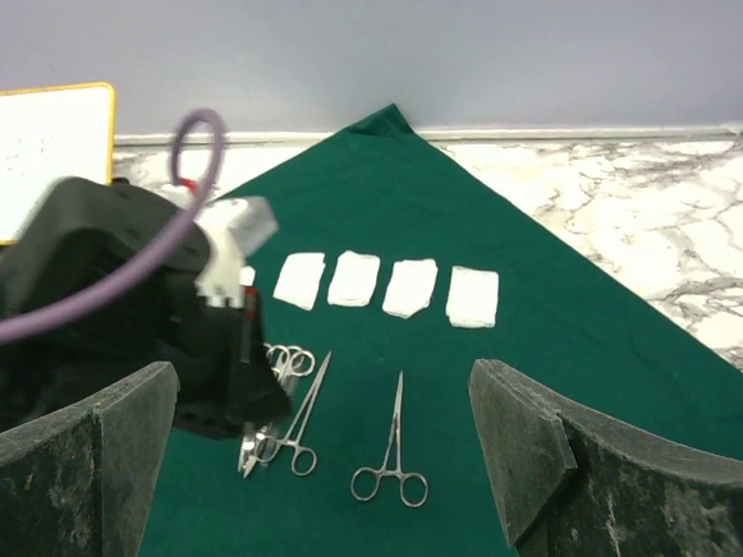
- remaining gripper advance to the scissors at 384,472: 0.09 m
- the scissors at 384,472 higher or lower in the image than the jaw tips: lower
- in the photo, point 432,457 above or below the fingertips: below
